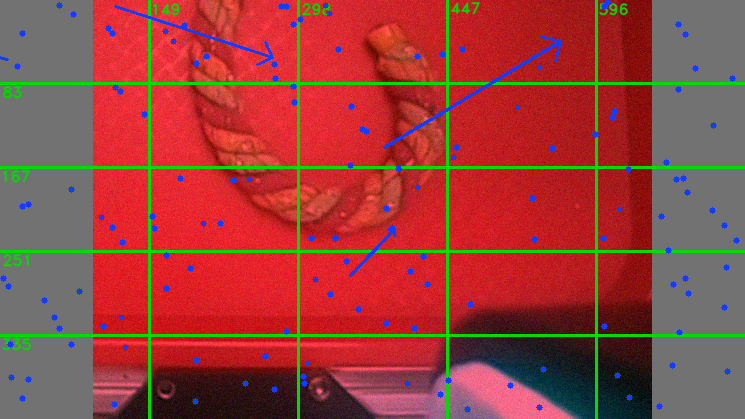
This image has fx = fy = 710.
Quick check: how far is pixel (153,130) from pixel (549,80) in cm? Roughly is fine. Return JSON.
{"answer_cm": 17}
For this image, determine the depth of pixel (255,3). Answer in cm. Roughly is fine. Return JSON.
{"answer_cm": 29}
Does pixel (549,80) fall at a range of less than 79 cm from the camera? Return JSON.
{"answer": true}
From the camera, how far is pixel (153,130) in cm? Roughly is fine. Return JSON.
{"answer_cm": 28}
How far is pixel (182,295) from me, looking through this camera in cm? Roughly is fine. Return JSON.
{"answer_cm": 28}
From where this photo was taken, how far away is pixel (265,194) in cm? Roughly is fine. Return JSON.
{"answer_cm": 28}
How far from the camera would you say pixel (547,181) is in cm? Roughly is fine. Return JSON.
{"answer_cm": 32}
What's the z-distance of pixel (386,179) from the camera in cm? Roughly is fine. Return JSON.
{"answer_cm": 29}
